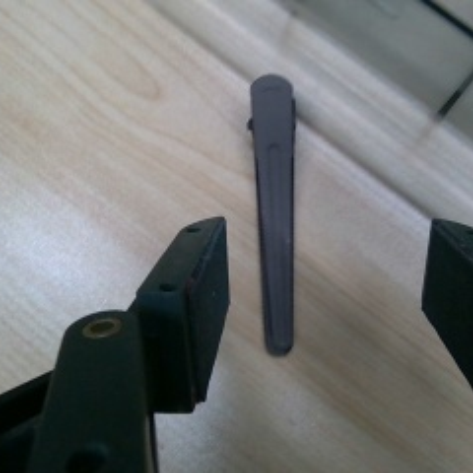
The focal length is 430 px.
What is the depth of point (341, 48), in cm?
13.5
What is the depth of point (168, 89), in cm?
13.4
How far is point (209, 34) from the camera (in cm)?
13.6
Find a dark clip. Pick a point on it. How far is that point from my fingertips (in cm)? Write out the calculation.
Where the fingertips would meet: pixel (326, 269), depth ≈ 11.2 cm
Dark clip: pixel (272, 211), depth ≈ 12.2 cm
Ahead = object depth - fingertip depth = 12.2 - 11.2 = 1.0 cm
Right of the fingertips ≈ -1.4 cm
Down from the fingertips ≈ -1.6 cm
Total distance = sqrt(ahead^2 + right^2 + down^2) = sqrt(1.0^2 + (-1.4)^2 + (-1.6)^2) = 2.3 cm
